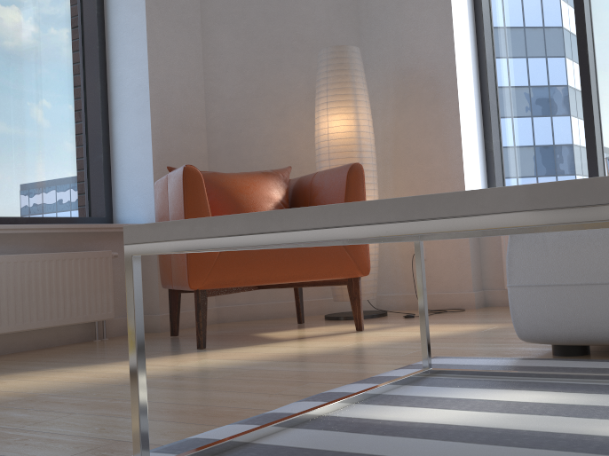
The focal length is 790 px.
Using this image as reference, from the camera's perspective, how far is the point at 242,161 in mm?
4805

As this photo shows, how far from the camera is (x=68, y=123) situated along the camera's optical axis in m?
4.53

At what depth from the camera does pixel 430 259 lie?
184 inches

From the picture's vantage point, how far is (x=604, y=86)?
4.52 m

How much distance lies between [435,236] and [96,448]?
105 centimetres

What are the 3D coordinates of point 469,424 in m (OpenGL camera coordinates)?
(0.33, -0.40, -1.59)

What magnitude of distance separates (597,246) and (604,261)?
48 millimetres

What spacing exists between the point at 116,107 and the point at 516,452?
3.68 metres

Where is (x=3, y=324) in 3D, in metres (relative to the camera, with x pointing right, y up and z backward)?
(-1.36, -0.43, -3.66)

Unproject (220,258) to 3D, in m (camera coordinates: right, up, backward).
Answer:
(-0.36, -0.13, -3.41)

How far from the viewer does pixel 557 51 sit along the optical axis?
4.68 meters

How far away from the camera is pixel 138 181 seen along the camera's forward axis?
4467mm

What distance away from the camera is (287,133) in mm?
4855

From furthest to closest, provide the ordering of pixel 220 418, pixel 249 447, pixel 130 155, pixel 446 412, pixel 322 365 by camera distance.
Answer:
pixel 130 155
pixel 322 365
pixel 220 418
pixel 446 412
pixel 249 447

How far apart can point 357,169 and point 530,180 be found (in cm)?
159

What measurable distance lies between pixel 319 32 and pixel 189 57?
835mm

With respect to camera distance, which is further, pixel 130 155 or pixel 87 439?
pixel 130 155

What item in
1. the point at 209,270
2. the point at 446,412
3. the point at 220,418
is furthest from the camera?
the point at 209,270

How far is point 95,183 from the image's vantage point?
4596 mm

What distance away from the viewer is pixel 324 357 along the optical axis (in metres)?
2.85

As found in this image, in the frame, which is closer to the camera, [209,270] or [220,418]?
[220,418]

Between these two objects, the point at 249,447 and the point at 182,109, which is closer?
the point at 249,447

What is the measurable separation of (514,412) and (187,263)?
196 cm
